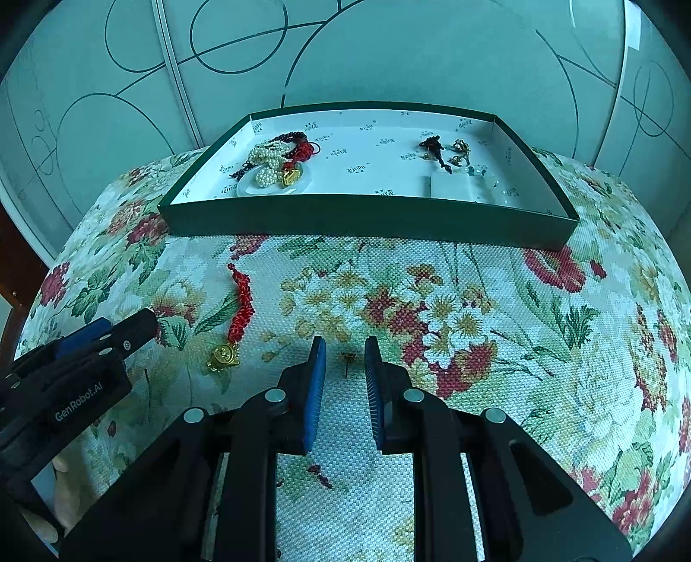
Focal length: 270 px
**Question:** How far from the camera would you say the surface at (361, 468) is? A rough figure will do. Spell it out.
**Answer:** Ninety-seven millimetres

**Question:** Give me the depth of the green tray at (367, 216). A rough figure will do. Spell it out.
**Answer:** One hundred sixty-five millimetres

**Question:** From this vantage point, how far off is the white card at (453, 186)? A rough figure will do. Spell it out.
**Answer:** Two hundred millimetres

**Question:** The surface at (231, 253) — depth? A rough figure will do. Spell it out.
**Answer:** One hundred eighty-four millimetres

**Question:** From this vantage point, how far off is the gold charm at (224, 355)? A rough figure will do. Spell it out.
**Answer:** One hundred thirty-one millimetres

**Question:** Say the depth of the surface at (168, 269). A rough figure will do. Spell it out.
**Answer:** One hundred eighty millimetres

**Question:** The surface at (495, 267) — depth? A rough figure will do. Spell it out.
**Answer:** One hundred fifty-nine millimetres

